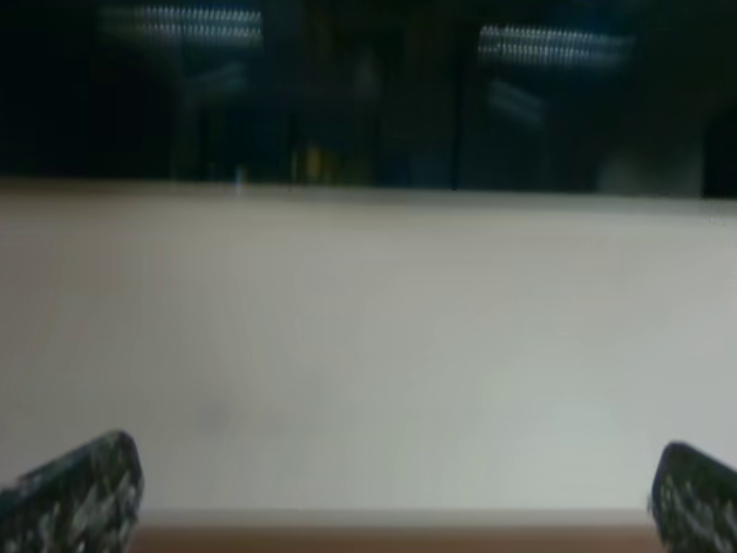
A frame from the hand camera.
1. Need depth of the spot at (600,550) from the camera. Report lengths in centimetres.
Maybe 54.1 centimetres.
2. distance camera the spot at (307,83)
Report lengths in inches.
25.5 inches.
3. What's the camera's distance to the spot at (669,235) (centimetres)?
It's 61.5 centimetres away.
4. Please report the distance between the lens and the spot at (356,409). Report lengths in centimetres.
63.0 centimetres from the camera.
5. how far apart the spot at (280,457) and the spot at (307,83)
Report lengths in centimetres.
Straight line: 44.2 centimetres.
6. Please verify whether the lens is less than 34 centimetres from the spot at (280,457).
No.
